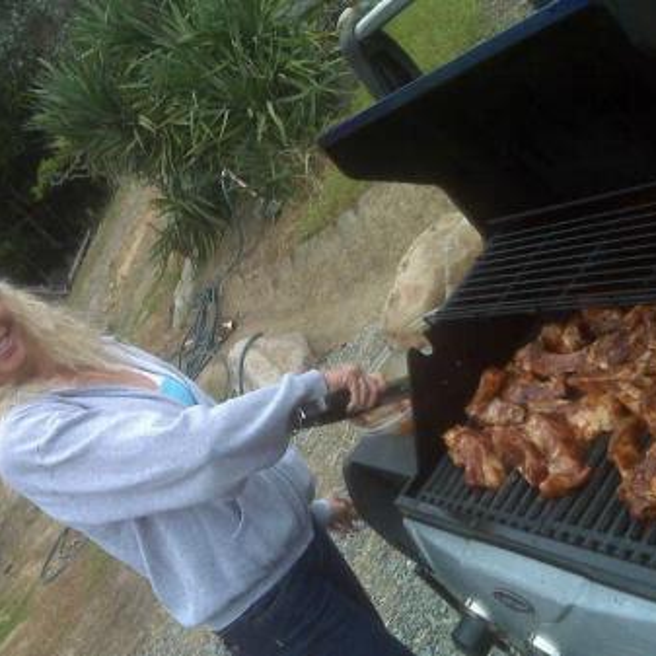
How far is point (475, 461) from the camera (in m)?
2.312
